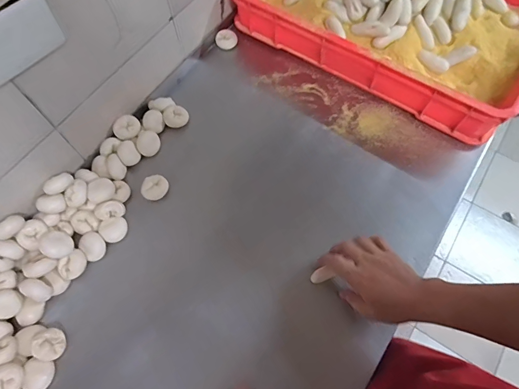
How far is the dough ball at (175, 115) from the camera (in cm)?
71.6
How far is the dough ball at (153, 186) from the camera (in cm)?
65.6
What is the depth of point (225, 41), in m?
0.793
